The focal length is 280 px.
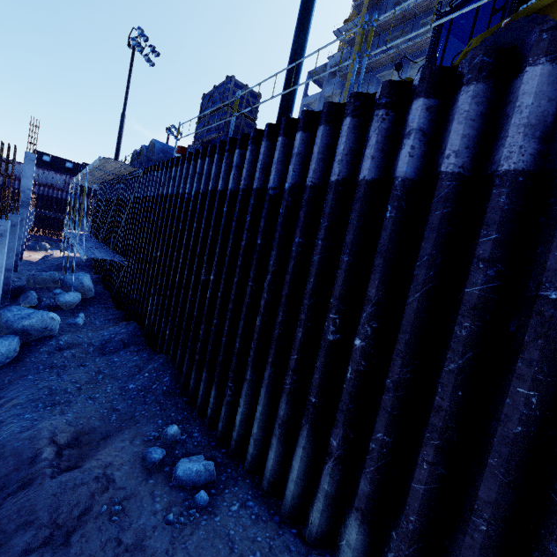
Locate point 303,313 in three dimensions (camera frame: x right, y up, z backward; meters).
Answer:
(0.37, -0.51, -4.18)

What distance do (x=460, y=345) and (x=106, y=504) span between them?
5.04 metres

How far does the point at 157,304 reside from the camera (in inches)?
362

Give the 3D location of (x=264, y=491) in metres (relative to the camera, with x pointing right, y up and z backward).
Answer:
(-0.21, -3.32, -4.41)

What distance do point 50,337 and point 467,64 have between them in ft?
38.8

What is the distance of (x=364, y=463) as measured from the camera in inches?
128

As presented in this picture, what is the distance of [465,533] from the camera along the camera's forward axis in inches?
97.0

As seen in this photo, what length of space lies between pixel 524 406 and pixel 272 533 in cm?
348

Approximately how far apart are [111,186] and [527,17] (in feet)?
65.1

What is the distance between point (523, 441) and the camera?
2.28m

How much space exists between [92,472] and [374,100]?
690cm

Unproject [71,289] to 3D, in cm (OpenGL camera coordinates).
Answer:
(-986, -52, -1346)

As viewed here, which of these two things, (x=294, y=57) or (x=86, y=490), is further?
(x=294, y=57)

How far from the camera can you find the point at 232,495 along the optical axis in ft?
14.2

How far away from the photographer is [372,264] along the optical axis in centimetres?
346

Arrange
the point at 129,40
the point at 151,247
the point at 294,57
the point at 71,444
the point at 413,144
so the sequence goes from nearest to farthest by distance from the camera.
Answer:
the point at 413,144 → the point at 71,444 → the point at 294,57 → the point at 151,247 → the point at 129,40

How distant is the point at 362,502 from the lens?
319 cm

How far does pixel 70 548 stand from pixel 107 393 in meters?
3.79

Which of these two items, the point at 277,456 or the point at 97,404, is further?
the point at 97,404

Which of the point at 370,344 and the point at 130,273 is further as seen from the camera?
the point at 130,273

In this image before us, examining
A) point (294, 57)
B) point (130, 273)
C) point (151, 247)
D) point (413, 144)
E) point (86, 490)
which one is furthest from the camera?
point (130, 273)

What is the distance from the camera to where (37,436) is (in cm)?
514

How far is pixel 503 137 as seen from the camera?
2.58m
